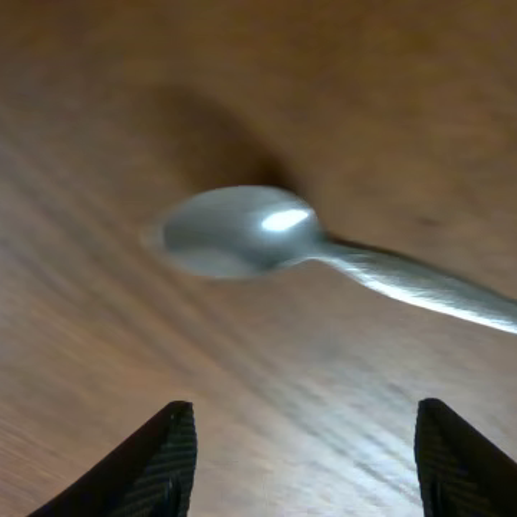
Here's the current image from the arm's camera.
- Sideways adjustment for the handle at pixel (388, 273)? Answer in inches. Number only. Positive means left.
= -1.0
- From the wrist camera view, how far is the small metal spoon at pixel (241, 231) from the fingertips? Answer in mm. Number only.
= 56
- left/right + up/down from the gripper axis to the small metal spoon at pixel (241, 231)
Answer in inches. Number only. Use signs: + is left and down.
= (0.7, -0.9)
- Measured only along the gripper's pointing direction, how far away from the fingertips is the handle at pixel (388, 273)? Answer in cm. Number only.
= 5.2
